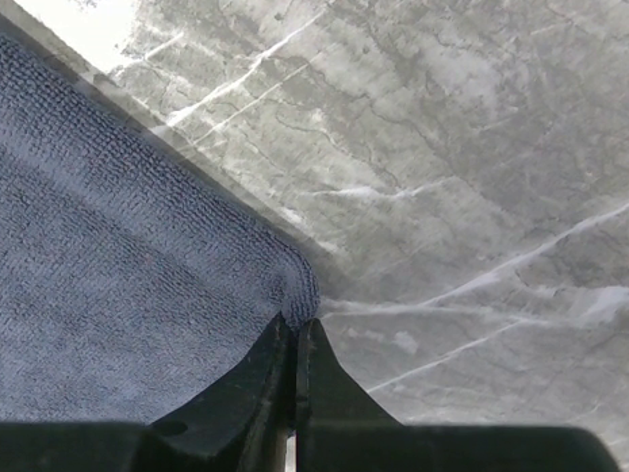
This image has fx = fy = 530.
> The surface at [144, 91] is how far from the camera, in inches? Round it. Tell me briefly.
5 inches.
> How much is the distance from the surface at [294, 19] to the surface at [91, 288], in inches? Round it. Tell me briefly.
3 inches or so.
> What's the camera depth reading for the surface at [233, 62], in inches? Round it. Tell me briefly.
Maybe 5 inches.
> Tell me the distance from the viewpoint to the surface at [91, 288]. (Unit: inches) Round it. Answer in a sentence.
It's about 6 inches away.
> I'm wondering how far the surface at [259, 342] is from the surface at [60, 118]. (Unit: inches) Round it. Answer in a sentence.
That's roughly 3 inches.
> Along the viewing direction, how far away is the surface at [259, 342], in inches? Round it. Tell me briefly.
Close to 5 inches.
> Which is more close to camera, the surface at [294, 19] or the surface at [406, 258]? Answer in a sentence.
The surface at [294, 19] sits closer.
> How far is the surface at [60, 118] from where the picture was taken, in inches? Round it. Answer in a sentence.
It's 5 inches away.
